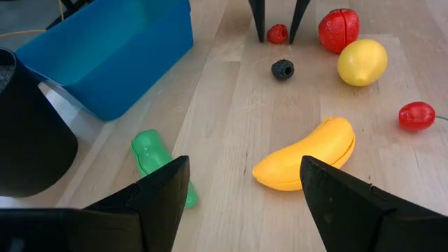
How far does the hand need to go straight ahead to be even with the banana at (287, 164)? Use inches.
2.1in

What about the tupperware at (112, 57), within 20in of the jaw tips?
yep

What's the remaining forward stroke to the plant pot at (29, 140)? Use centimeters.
7.1cm

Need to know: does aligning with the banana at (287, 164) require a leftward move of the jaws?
nope

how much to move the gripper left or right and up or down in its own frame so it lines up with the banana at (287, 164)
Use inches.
right 1.4in, down 1.1in

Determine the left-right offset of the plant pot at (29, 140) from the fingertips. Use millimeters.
left 171mm

